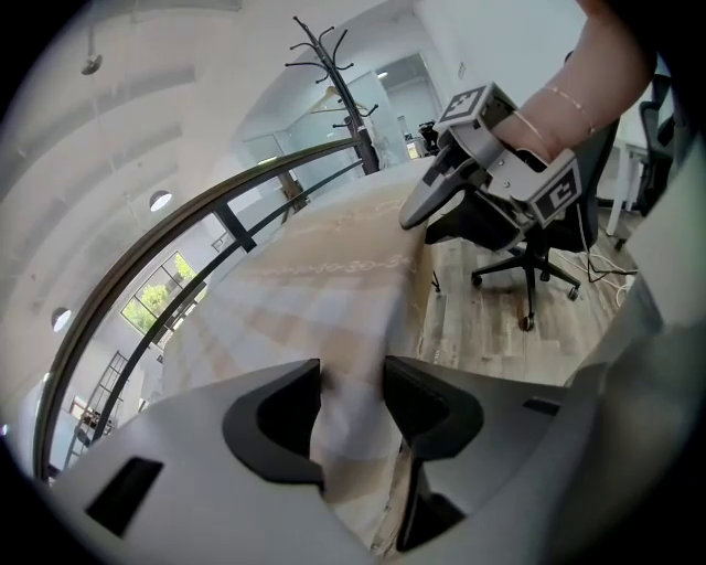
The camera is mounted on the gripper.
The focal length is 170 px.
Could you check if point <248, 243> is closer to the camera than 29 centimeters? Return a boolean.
False
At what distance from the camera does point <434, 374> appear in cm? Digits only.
6.5
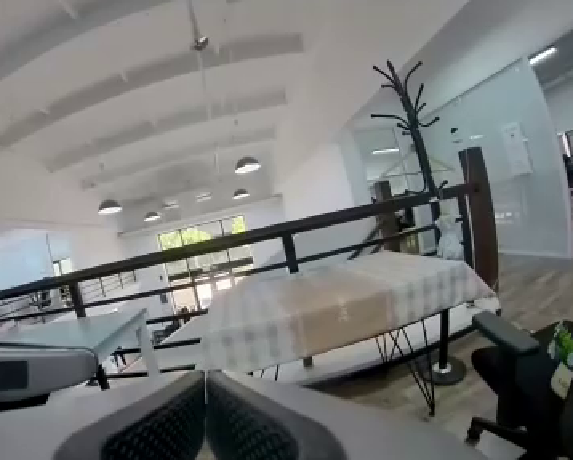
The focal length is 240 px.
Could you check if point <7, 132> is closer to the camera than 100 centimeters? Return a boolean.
False
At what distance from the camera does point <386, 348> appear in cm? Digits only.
163.4
